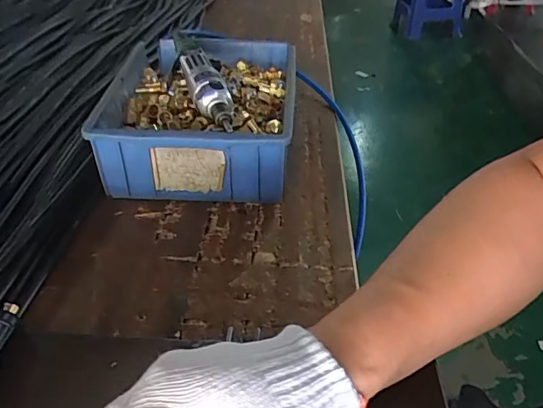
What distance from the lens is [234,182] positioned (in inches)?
19.87

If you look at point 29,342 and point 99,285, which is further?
point 99,285

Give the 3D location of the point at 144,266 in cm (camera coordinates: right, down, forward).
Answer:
(-11.5, 5.6, 44.2)

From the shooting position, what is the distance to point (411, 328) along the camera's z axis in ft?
0.905

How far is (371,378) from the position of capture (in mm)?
248

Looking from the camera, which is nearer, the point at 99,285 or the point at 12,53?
the point at 99,285

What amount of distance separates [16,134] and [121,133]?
0.230 metres

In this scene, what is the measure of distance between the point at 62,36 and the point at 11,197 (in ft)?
1.398

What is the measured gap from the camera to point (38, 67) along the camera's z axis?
0.734m

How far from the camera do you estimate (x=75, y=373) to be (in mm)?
333

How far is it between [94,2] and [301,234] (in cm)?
78.6

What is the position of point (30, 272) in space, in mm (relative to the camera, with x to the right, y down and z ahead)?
(-205, 58, 416)

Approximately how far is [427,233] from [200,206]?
257 millimetres

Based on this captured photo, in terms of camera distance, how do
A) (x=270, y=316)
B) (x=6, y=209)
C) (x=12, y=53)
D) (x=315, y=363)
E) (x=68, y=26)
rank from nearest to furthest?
(x=315, y=363) → (x=270, y=316) → (x=6, y=209) → (x=12, y=53) → (x=68, y=26)

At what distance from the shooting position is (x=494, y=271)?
0.314m

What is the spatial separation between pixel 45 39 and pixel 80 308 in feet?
1.955

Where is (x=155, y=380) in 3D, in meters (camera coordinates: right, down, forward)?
(-0.053, 0.081, 0.225)

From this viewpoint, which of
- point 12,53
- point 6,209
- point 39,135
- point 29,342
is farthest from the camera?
point 12,53

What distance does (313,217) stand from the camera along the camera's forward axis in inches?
19.81

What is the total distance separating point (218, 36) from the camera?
0.707 meters

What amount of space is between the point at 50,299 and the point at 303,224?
0.240 metres

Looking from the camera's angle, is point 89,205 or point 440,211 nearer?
point 440,211

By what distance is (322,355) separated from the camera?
0.241 meters
